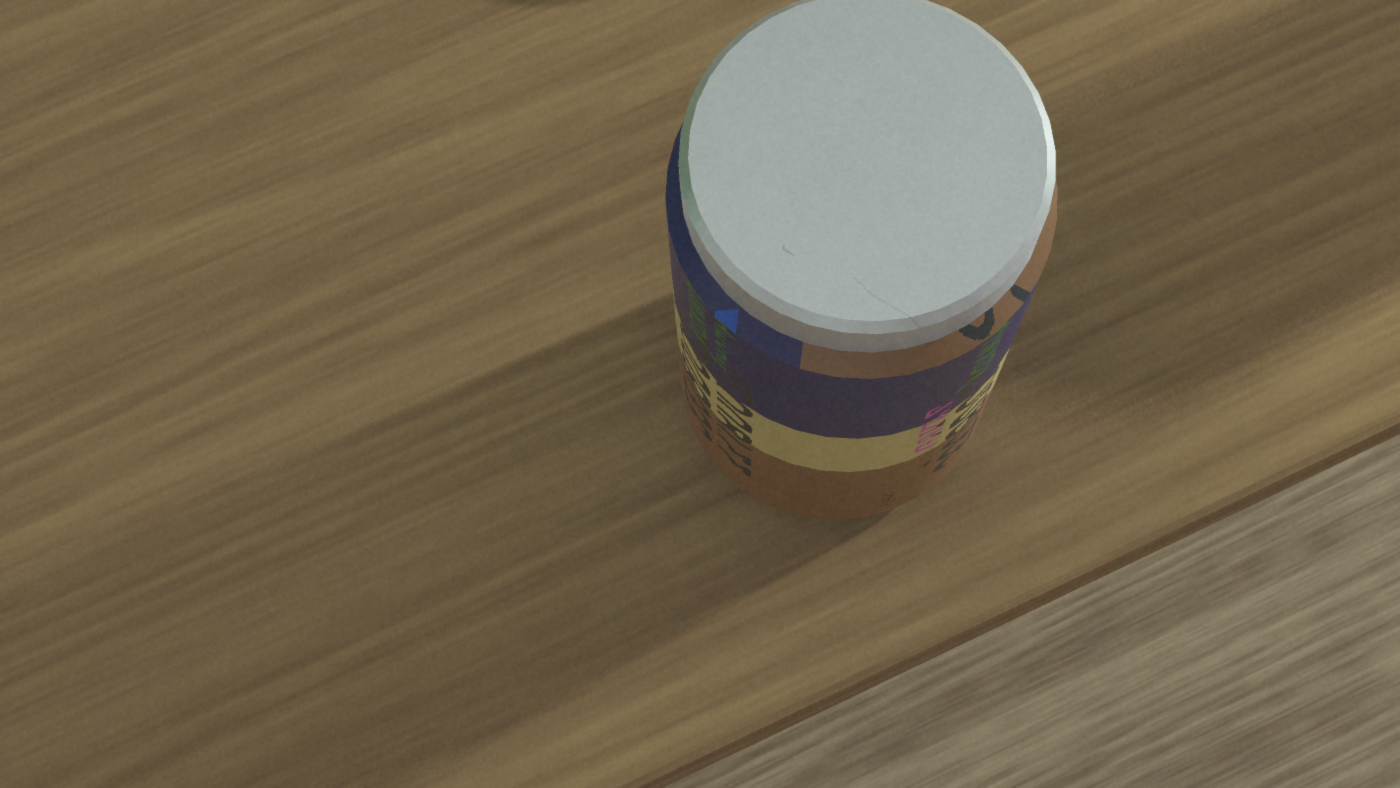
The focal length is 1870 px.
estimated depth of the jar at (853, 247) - 374 millimeters.
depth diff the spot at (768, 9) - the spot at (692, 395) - 79 millimeters.
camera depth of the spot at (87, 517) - 510 millimeters.
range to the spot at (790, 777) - 1361 millimeters.
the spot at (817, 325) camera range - 371 millimeters.
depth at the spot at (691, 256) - 393 millimeters.
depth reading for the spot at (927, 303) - 370 millimeters.
